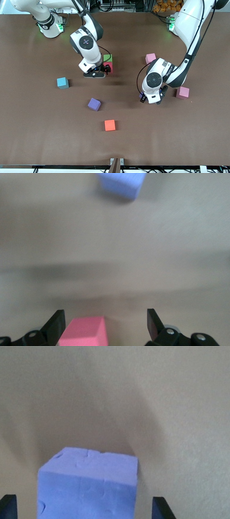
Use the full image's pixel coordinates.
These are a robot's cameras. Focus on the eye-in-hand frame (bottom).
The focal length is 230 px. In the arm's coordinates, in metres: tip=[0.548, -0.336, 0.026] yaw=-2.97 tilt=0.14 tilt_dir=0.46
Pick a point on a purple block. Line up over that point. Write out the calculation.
Purple block: pixel (87, 504)
Going straight down, the gripper lands at: (85, 507)
Offset right in the picture: about 0.007 m
Offset up in the picture: about 0.017 m
Picture right, in the arm's axes = (cos(yaw), sin(yaw)) = (cos(-2.97), sin(-2.97)) = (-0.985, -0.171)
Picture up, in the arm's axes = (-sin(yaw), cos(yaw)) = (0.171, -0.985)
Move = offset right * picture right + offset up * picture up = 0.007 * (-0.985, -0.171) + 0.017 * (0.171, -0.985) = (-0.004, -0.018) m
Goal = tip + move = (0.548, -0.336) + (-0.004, -0.018) = (0.544, -0.354) m
Length of the move = sqrt((-0.004)^2 + (-0.018)^2) = 0.018 m
Already lined up (within 0.02 m)? 0.018 < 0.02, so yes
